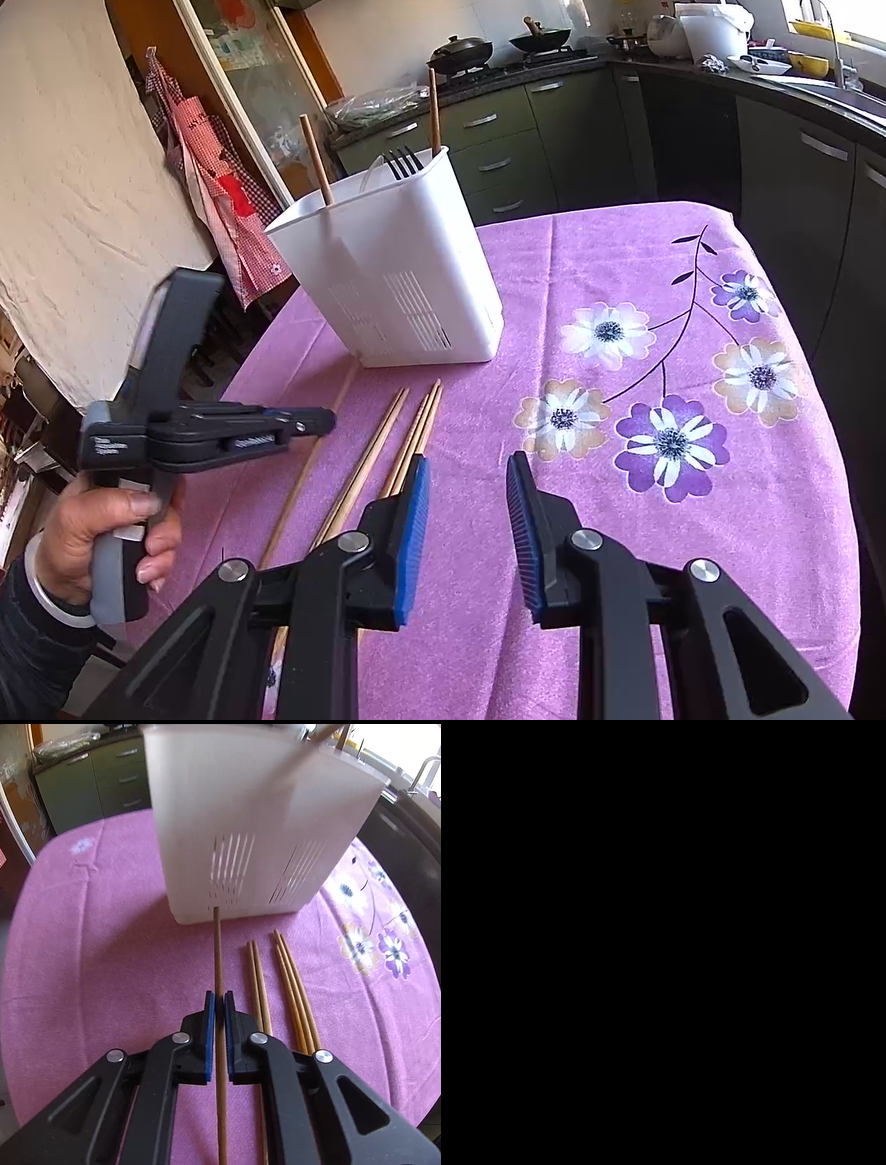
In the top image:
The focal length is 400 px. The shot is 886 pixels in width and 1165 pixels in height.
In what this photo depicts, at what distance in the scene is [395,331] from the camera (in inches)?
12.15

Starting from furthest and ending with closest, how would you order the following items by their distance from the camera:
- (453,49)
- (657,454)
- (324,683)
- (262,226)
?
(453,49) → (262,226) → (657,454) → (324,683)

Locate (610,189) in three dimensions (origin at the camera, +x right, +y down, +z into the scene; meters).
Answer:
(0.791, -0.828, 1.652)

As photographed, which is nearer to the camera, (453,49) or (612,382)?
(612,382)

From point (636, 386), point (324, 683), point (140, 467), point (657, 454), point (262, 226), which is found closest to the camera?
point (324, 683)

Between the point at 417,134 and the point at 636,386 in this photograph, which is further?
the point at 417,134

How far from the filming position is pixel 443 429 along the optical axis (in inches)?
10.97

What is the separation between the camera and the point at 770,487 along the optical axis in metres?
0.154

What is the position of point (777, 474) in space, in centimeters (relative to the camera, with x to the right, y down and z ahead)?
(18.8, 6.3, 15.5)

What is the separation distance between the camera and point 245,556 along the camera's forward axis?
259mm

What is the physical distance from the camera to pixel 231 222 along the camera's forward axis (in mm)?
1115

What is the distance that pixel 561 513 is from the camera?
0.294 feet

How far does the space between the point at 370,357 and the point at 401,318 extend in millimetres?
71

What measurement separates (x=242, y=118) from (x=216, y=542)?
47.50 inches

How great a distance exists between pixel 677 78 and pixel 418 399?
4.024 ft

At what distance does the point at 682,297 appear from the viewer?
0.276 m

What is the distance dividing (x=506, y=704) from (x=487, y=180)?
1.835 metres

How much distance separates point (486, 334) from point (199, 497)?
0.325 metres

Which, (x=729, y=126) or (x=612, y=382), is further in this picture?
(x=729, y=126)

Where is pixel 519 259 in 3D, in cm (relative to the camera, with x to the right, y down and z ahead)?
(7.9, -10.5, 39.9)

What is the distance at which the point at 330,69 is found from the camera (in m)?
1.681

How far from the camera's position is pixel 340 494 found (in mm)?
266

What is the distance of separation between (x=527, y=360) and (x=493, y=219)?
1.676 meters
